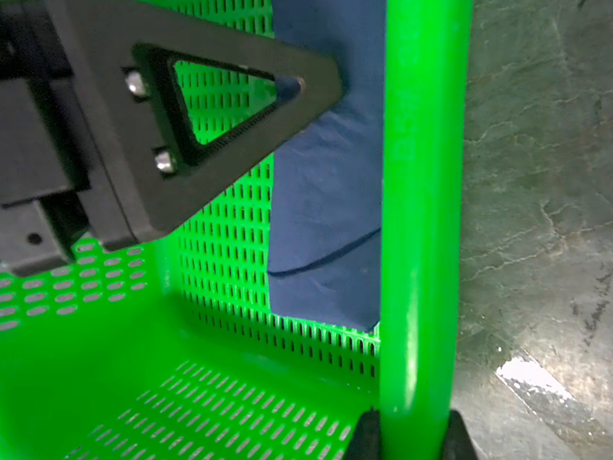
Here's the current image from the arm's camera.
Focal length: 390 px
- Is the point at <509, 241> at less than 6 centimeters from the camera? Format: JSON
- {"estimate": false}
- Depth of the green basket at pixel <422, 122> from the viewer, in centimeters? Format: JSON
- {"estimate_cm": 6.5}
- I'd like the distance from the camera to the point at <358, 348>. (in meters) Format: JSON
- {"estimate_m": 0.199}
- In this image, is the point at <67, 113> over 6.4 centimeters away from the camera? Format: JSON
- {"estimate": true}
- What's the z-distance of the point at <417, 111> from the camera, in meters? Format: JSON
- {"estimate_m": 0.065}
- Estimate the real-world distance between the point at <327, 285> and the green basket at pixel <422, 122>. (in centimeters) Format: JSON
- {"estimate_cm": 12.1}
